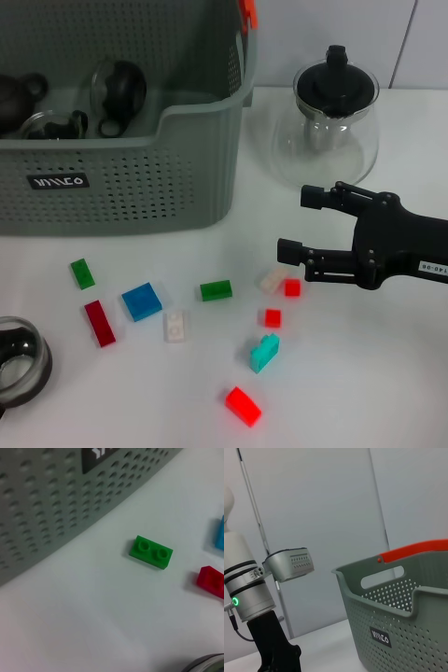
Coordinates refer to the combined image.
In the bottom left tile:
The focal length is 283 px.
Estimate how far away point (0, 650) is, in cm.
20.1
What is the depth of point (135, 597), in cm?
22.3
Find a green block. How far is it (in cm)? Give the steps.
Pixel: (151, 551)
Edges: (133, 545), (169, 560)
Size in the image = √((169 - 133)² + (560 - 545)²) = 39 px
Real size ≈ 3.1 cm
Depth = focal length × real size / size in the image = 283 × 3.1 / 39 = 22.5 cm
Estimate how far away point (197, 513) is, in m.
0.252
